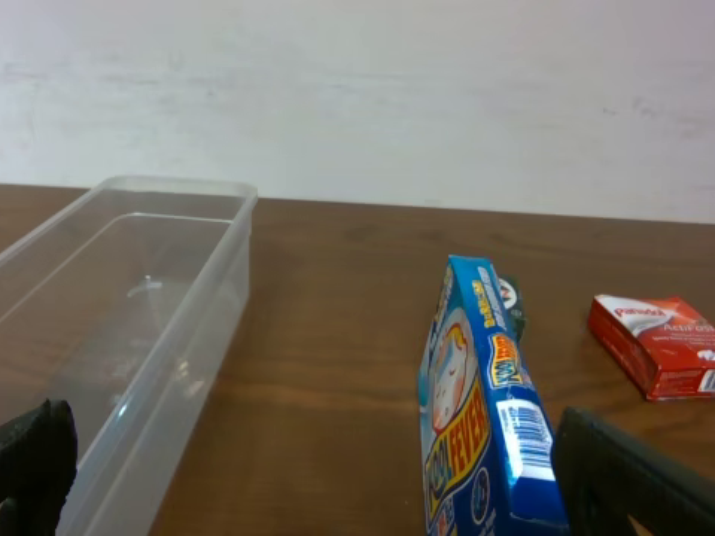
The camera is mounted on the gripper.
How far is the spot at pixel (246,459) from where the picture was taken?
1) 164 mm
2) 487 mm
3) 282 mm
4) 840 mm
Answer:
3) 282 mm
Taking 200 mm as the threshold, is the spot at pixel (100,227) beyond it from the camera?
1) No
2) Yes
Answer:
2) Yes
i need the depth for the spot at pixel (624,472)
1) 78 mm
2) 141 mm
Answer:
1) 78 mm
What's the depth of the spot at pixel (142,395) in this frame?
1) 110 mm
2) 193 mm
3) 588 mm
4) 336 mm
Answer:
2) 193 mm
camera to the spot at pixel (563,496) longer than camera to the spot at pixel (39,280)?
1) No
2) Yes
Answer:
1) No
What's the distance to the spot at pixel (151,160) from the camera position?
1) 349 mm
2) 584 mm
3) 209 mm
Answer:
2) 584 mm
